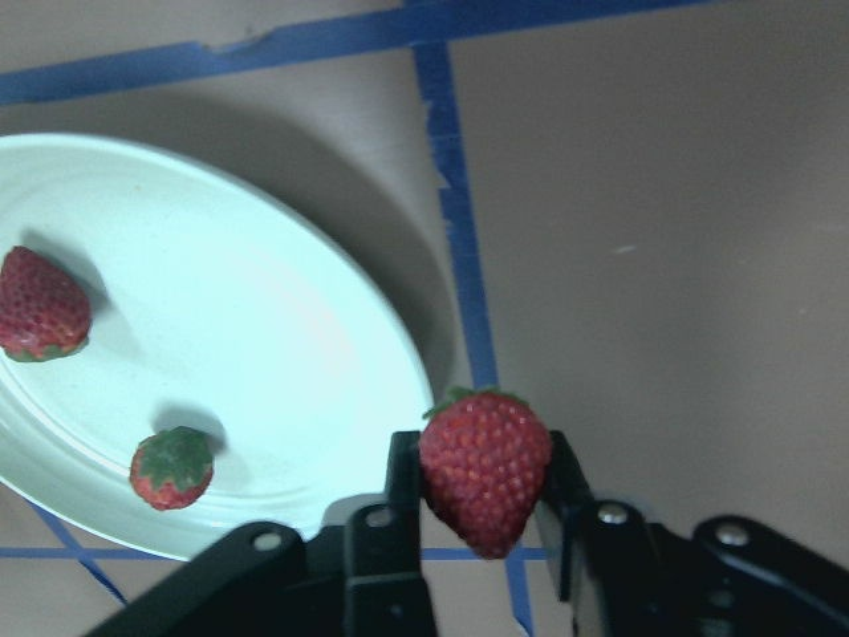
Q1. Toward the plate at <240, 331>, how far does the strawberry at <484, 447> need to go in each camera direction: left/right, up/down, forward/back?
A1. 3.1 inches left, 0.9 inches up and 3.6 inches forward

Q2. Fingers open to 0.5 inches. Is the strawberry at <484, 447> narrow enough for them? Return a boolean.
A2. false

